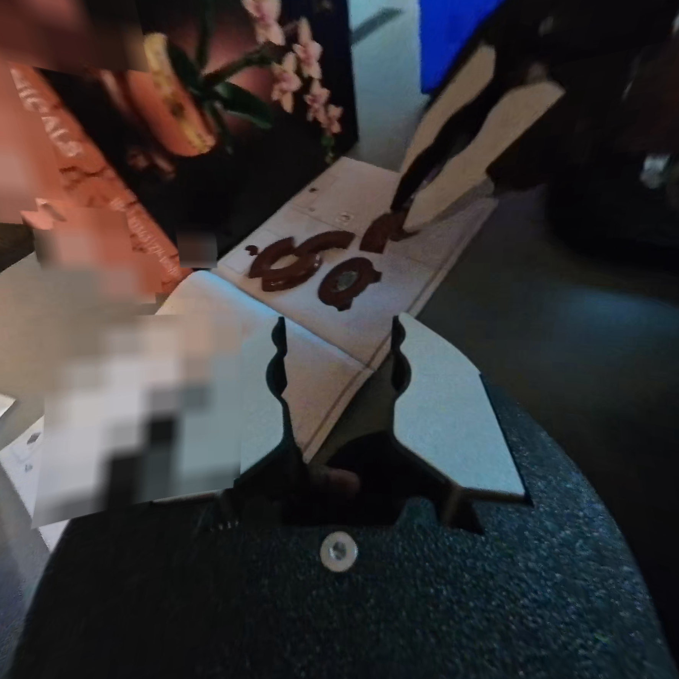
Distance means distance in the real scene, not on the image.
Give me the direct distance from the spot at 494,324 to the spot at 268,438.
=> 19.0 cm
Give me the direct distance from the spot at 553,395 to the spot at 385,238.
=> 15.5 cm
Give me the direct distance from the spot at 591,469 to the spot at 499,93.
=> 20.7 cm
For the spot at 385,238 and the spot at 268,438, whose distance to the camera is larger?
=> The spot at 385,238
The spot at 146,183 and the spot at 591,469: which of them is farther from the lens?
=> The spot at 146,183
10 cm — is the spot at 553,395 closer than that to the camera? Reply YES or NO.
=> NO
How far back from the lens is the spot at 494,324?
=> 21.4 cm
